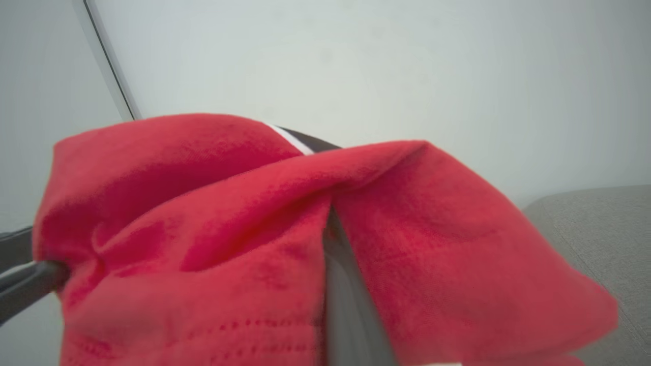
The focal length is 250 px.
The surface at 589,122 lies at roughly 41.4 cm from the camera.
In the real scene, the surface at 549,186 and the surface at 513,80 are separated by 22.3 cm, point to point.
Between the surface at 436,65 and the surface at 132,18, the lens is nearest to the surface at 436,65.
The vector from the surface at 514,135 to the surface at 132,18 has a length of 87.9 cm.
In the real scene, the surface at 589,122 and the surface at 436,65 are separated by 28.1 cm, point to point.
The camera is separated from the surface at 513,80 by 42.2 cm.
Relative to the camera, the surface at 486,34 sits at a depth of 40.4 cm.
